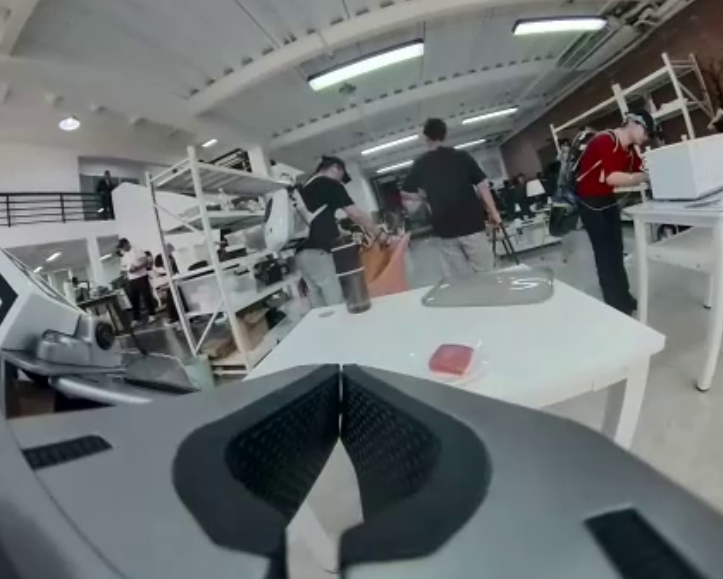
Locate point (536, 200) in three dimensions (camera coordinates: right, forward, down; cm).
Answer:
(215.4, 274.1, -99.0)

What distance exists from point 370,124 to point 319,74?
8.382 feet

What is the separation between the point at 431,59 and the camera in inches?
98.10

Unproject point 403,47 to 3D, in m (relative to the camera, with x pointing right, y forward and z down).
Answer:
(0.426, 1.717, -2.146)

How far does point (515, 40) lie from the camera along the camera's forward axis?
2.155 metres

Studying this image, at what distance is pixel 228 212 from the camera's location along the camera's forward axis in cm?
201.1

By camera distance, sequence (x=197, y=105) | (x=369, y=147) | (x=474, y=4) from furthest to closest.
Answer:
1. (x=369, y=147)
2. (x=197, y=105)
3. (x=474, y=4)

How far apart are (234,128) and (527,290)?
149.11 inches

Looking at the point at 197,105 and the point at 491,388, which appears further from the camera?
the point at 197,105

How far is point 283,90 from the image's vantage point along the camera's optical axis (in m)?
2.505

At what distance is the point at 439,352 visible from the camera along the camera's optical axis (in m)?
0.464

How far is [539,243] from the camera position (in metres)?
3.345

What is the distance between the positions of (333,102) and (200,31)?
2245 mm

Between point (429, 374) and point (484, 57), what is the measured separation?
4.219m

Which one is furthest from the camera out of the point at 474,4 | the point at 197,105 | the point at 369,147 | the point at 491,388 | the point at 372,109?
the point at 369,147

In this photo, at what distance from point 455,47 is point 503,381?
3715mm

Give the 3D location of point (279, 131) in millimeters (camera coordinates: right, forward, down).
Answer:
(-1352, 3648, -2564)

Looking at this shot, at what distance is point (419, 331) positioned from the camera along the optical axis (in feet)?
2.058

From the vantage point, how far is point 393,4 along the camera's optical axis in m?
1.435

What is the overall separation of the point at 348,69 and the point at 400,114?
2571mm

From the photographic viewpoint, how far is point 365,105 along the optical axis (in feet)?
11.282

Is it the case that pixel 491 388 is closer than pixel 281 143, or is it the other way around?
pixel 491 388

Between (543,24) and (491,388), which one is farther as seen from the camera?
(543,24)
